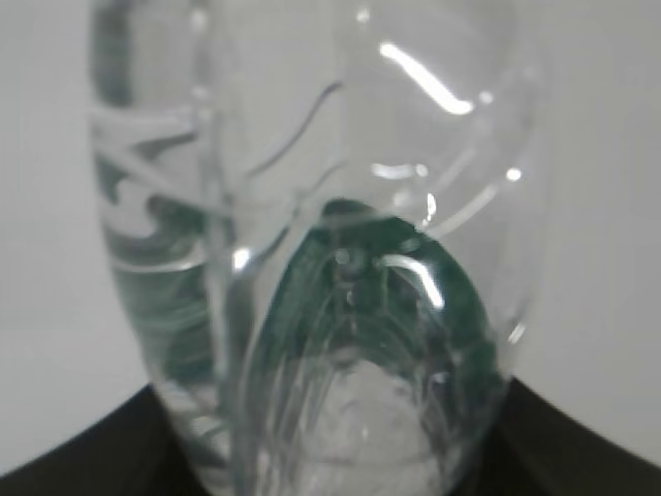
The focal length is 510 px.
Question: Tell me the distance from the viewpoint to the spot at pixel (107, 360). Use mm. Tell me briefly.
Answer: Roughly 299 mm from the viewpoint.

Question: Estimate the distance between the camera and the spot at pixel (2, 372). Use mm. Answer in a sentence.
Answer: The depth is 234 mm.

Question: Report the depth value at the spot at pixel (43, 18). Use mm. Answer in a sentence.
Answer: It's roughly 232 mm from the lens.

Question: More than 600 mm between the camera and the spot at pixel (65, 331)?
Answer: no

